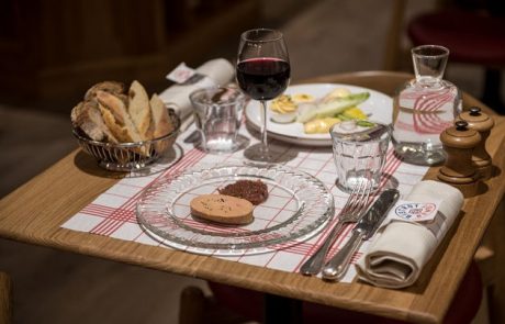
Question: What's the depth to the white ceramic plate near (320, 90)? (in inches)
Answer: Depth: 90.6 inches.

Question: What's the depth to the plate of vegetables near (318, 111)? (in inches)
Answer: Depth: 85.3 inches.

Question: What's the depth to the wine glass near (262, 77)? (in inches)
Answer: Depth: 79.3 inches.

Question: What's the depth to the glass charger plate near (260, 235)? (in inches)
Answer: Depth: 71.8 inches.

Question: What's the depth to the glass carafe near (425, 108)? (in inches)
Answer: Depth: 79.1 inches.

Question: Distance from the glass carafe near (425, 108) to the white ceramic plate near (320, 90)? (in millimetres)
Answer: Straight line: 328 millimetres.

